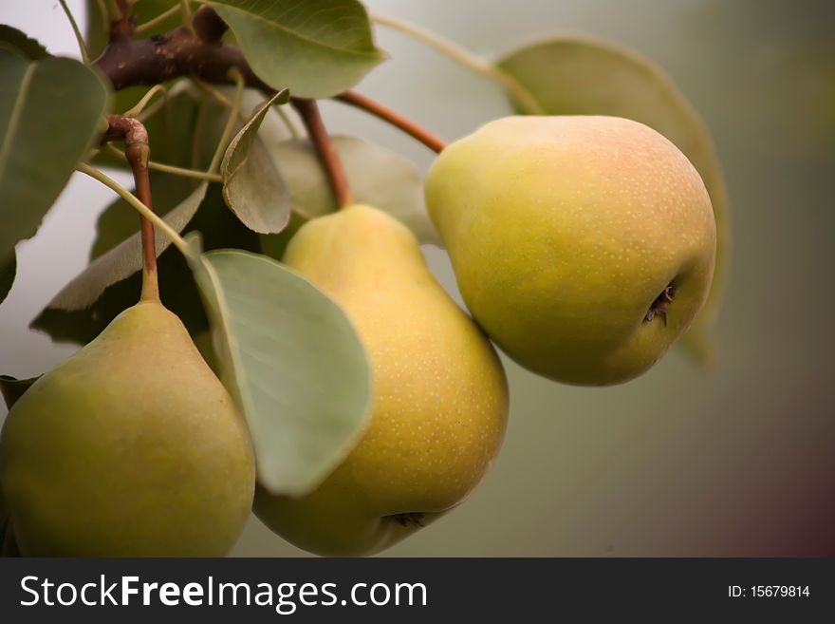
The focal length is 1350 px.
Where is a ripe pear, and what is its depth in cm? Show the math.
Pixel: (408, 390)
Edges: (391, 544), (394, 219)
Size in pixels = sqrt((394 - 391)^2 + (544 - 219)^2) = 325 px
Actual size ≈ 7.9 cm
Distance = focal length * actual size / size in pixels = 1350 * 7.9 / 325 = 32.8 cm
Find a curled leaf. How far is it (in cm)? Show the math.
Pixel: (286, 366)
Edges: (236, 250), (329, 472)
Size in pixels = sqrt((329 - 236)^2 + (472 - 250)^2) = 241 px
Actual size ≈ 4.9 cm
Distance = focal length * actual size / size in pixels = 1350 * 4.9 / 241 = 27.4 cm
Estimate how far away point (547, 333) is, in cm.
33.1
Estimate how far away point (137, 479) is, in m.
0.278
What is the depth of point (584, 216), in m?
0.323
